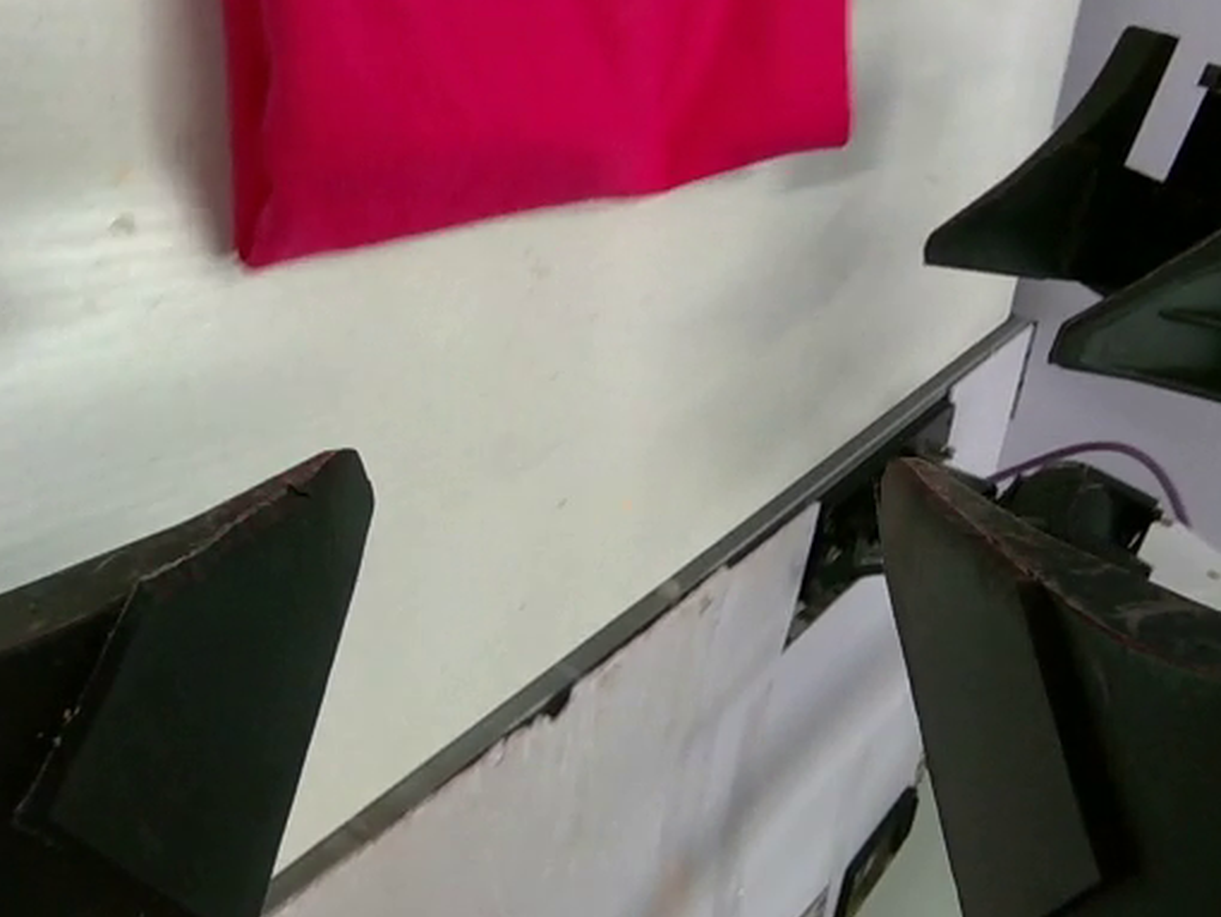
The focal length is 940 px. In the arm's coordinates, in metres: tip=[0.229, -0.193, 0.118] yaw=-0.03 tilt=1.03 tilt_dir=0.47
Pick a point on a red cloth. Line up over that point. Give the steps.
Red cloth: pixel (508, 1)
Where the gripper would land: (243, 329)
Gap right in the picture ≈ 0.062 m
Gap up in the picture ≈ 0.063 m
Picture right, in the arm's axes = (cos(yaw), sin(yaw)) = (cos(-0.03), sin(-0.03)) = (1.000, -0.030)
Picture up, in the arm's axes = (-sin(yaw), cos(yaw)) = (0.030, 1.000)
Move = gap right × picture right + gap up × picture up = 0.062 × (1.000, -0.030) + 0.063 × (0.030, 1.000) = (0.064, 0.061) m
Target = tip + move = (0.229, -0.193) + (0.064, 0.061) = (0.293, -0.132) m
Distance to move = √(0.064² + 0.061²) = 0.088 m
Already lined up (within 0.02 m)? 0.088 ≥ 0.02, so no
